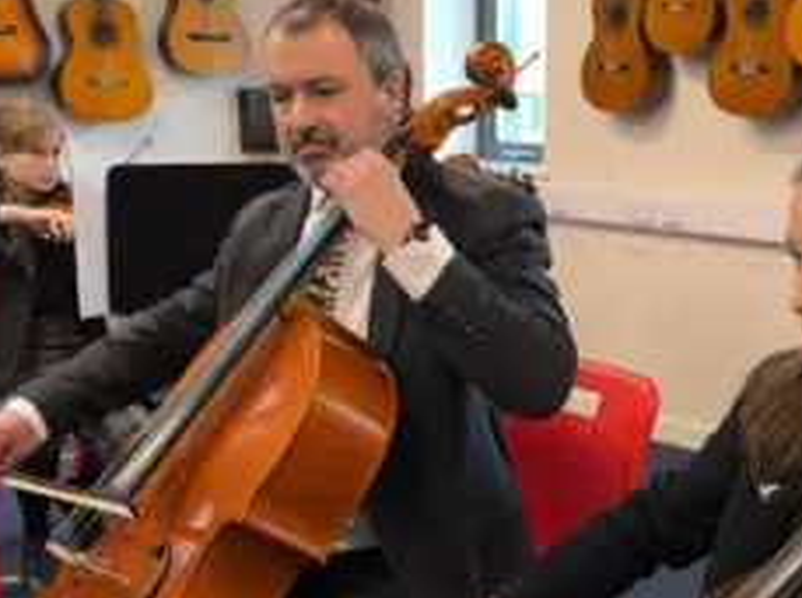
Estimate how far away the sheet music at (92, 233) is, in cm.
290.8
